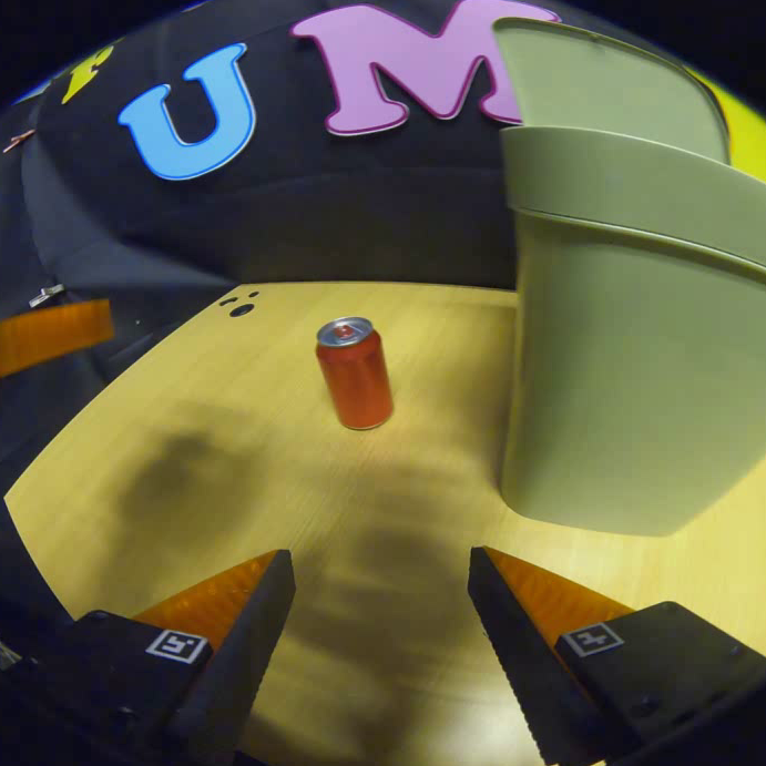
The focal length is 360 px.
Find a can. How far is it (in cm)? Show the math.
Pixel: (355, 373)
Endpoints: (324, 380), (386, 368)
Size in pixels = sqrt((386 - 324)^2 + (380 - 368)^2) = 63 px
Real size ≈ 5.9 cm
Distance from the camera = focal length * real size / size in pixels = 360 * 5.9 / 63 = 33.7 cm
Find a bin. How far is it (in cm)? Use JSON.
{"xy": [652, 365], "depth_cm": 11.8}
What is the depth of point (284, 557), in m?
0.140
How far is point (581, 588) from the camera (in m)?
0.094
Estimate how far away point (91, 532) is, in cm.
30.8
